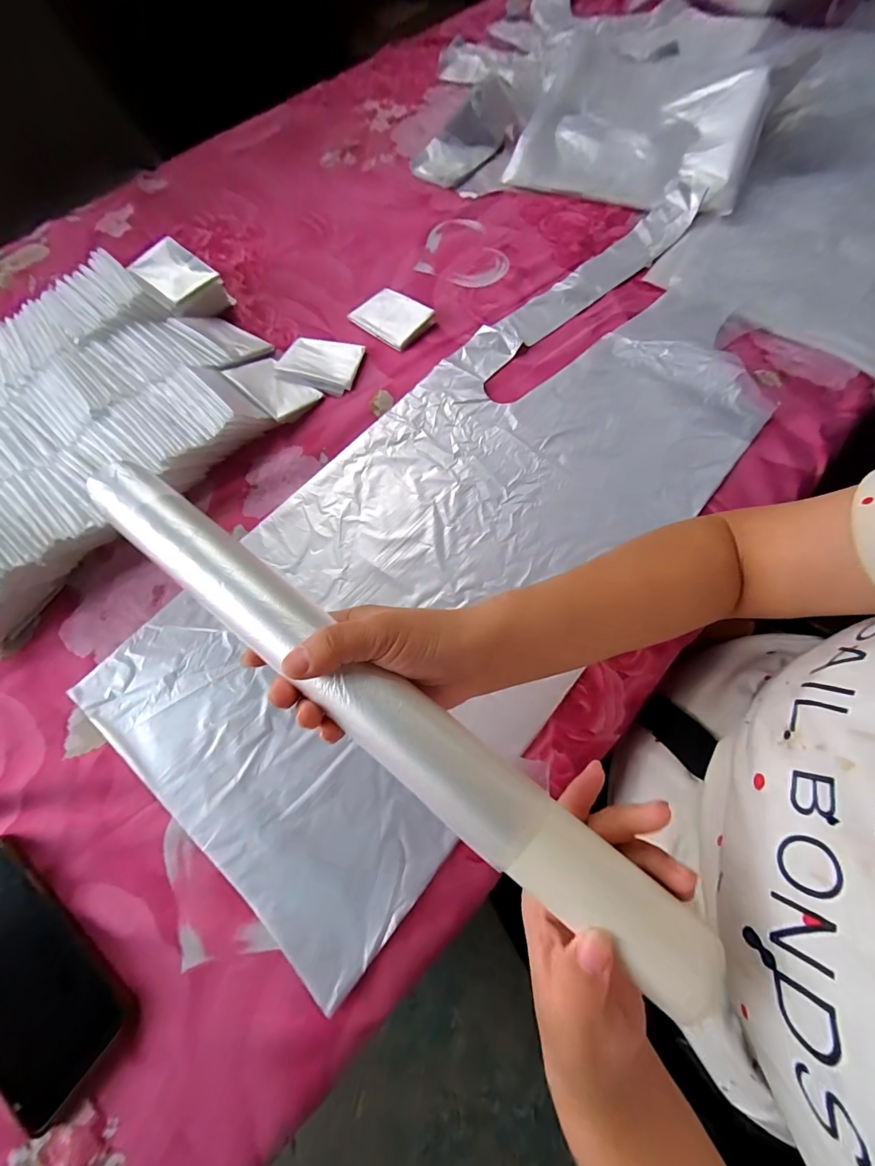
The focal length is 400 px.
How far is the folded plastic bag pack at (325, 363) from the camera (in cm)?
44.0
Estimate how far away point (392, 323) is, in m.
0.457
